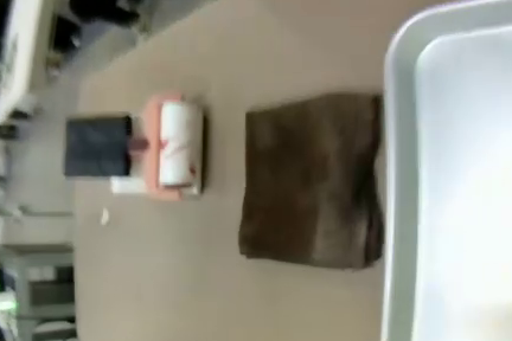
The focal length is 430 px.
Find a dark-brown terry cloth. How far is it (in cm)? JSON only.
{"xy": [311, 212], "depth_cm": 40.0}
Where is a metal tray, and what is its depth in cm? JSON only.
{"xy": [500, 82], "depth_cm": 27.1}
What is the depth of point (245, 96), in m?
0.490
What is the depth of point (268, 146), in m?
0.450
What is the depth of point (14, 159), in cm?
501.5
